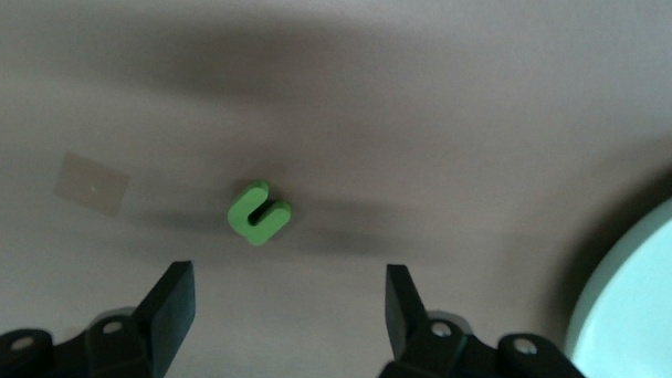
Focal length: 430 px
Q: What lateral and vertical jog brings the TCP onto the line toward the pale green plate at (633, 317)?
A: Jog 172 mm to the right and 45 mm down.
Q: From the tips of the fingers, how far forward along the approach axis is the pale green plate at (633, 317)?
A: Close to 48 mm.
